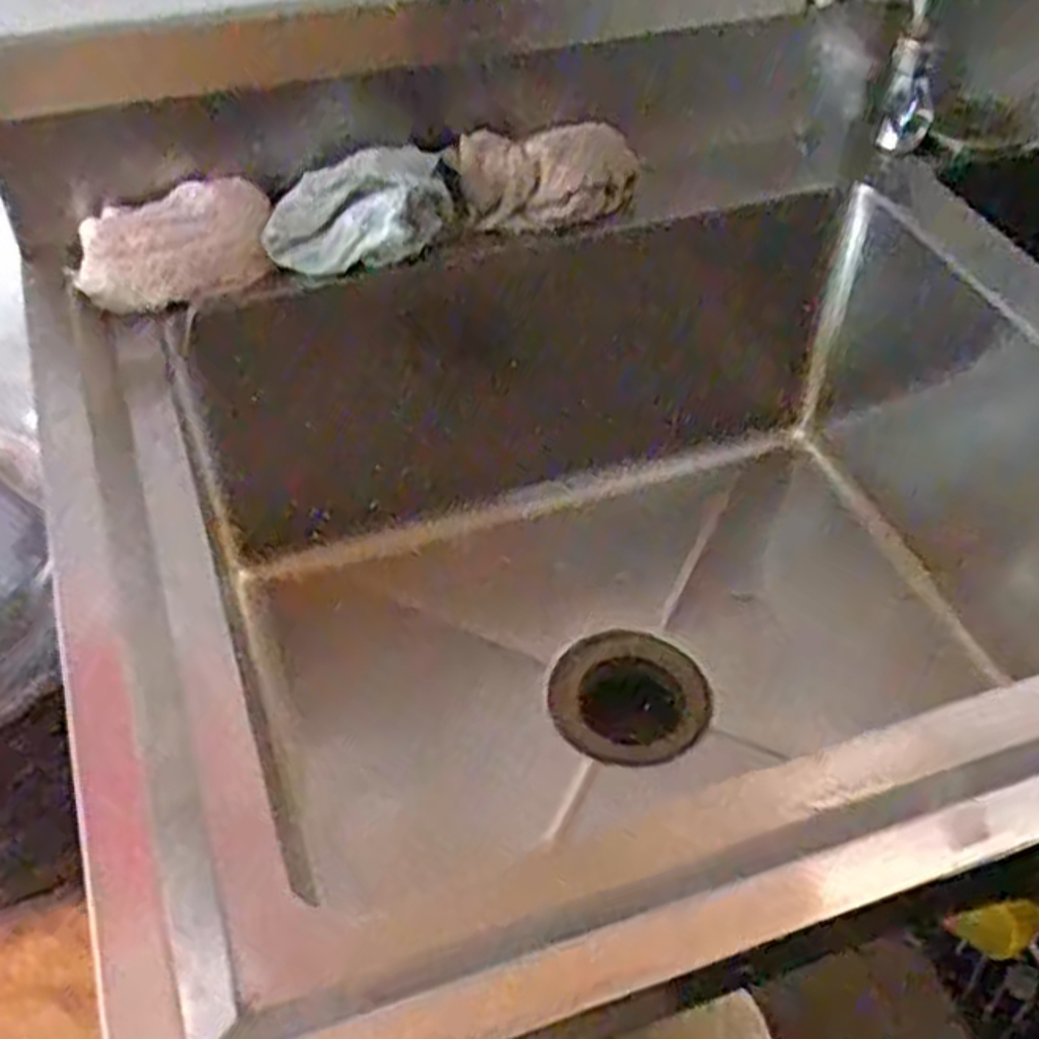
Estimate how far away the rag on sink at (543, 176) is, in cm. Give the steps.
Endpoints: (458, 185), (640, 170)
Real size ~ 12.2 cm
Size in pixels = sqrt((640 - 458)**2 + (185 - 170)**2) = 183 px
Focal length ~ 1110 px
Depth = focal length * real size / size in pixels = 1110 * 12.2 / 183 = 74.0 cm
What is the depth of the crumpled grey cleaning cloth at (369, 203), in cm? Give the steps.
Endpoints: (261, 241), (450, 190)
Real size ~ 12.5 cm
Size in pixels = sqrt((450 - 261)**2 + (241 - 190)**2) = 196 px
Depth = focal length * real size / size in pixels = 1110 * 12.5 / 196 = 70.8 cm
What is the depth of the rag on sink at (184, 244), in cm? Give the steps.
Endpoints: (73, 273), (265, 225)
Real size ~ 12.2 cm
Size in pixels = sqrt((265 - 73)**2 + (273 - 225)**2) = 198 px
Depth = focal length * real size / size in pixels = 1110 * 12.2 / 198 = 68.4 cm
